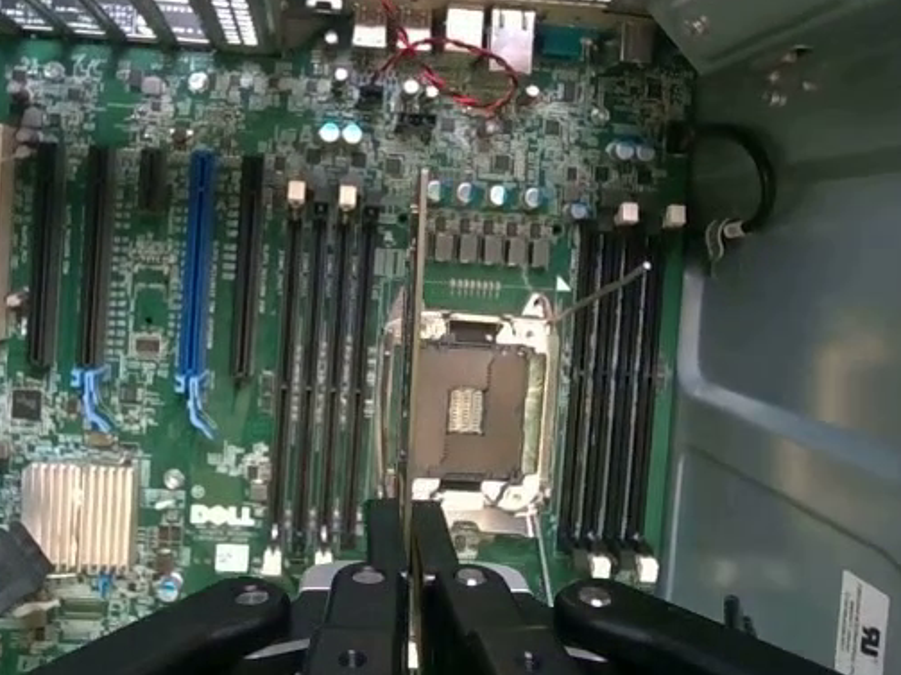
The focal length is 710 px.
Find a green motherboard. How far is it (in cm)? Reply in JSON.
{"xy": [206, 230], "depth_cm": 28.5}
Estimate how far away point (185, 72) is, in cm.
29.2
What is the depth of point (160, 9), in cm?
25.0
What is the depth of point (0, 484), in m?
0.289
